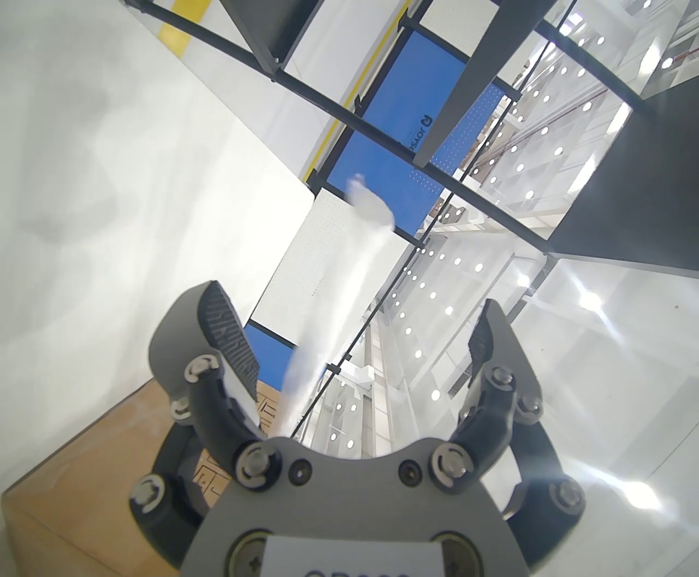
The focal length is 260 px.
| further back: pixel (x=361, y=329) or pixel (x=303, y=534) | pixel (x=361, y=329) |
| measured depth of pixel (x=326, y=257) | 2.46 m |
| pixel (x=303, y=534) to pixel (x=182, y=213) straight line | 0.21 m |
| direct distance pixel (x=261, y=343)–pixel (x=371, y=278) | 1.32 m |
| depth to pixel (x=370, y=76) | 2.14 m |
| Euclidean pixel (x=361, y=329)–pixel (x=326, y=257) | 0.78 m |
| pixel (x=371, y=278) compared to pixel (x=182, y=213), nearer | pixel (x=182, y=213) |
| depth reading for pixel (x=261, y=343) | 2.67 m |
